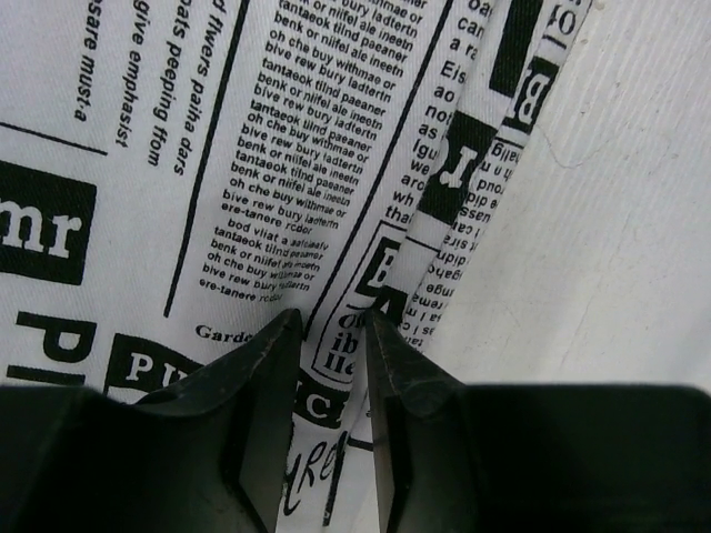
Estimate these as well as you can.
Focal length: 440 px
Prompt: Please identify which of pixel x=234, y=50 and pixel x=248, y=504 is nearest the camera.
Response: pixel x=248, y=504

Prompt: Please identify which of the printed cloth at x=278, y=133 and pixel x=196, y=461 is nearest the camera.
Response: pixel x=196, y=461

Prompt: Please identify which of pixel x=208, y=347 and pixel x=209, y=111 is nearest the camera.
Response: pixel x=209, y=111

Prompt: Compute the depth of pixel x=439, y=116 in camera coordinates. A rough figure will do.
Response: I'd estimate 5 inches.

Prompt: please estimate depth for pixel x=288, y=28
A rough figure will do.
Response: The depth is 5 inches.

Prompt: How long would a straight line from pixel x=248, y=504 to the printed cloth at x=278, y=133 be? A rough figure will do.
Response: ~4 inches

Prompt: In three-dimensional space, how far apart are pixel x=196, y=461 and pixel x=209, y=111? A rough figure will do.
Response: I get 4 inches.

